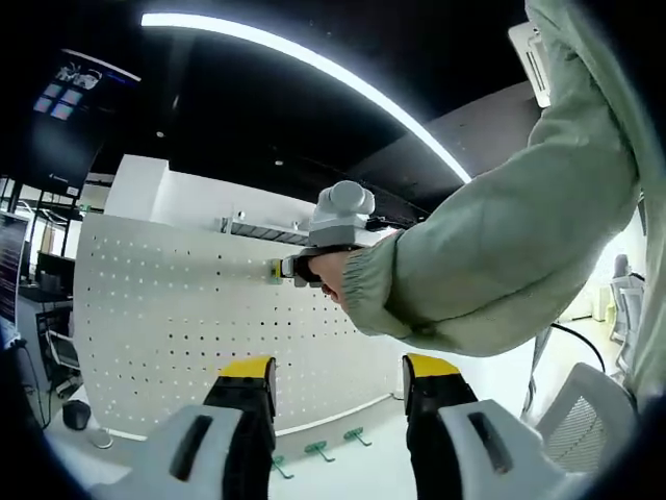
Query: depth of the pale green sleeve at [500, 260]
Result: 9.3 cm
Query: What is the range offset of point [177, 218] behind point [332, 74]?
Result: 99.7 cm
Query: Which of point [407, 149] and point [429, 341] is at the greater distance from the camera?
Result: point [407, 149]
Query: how far past point [412, 294] is point [386, 213], depth-wise
Result: 402.4 cm
Query: Tell me the distance between the pale green sleeve at [500, 260] and point [386, 213].
Result: 424.5 cm
Query: So how far away from us is point [433, 321] in this picture?
Result: 14.2 cm
